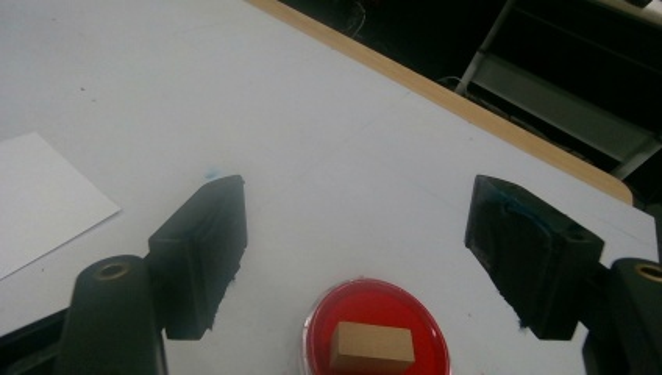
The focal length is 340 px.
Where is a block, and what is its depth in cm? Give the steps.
Pixel: (373, 346)
Endpoints: (332, 345), (413, 351)
Size in pixels = √((413 - 332)² + (351 - 345)²) = 81 px
Physical size ≈ 3.7 cm
Distance = focal length × physical size / size in pixels = 340 × 3.7 / 81 = 15.5 cm
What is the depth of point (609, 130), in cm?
132.3
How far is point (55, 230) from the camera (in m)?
0.193
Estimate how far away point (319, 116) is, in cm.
33.2
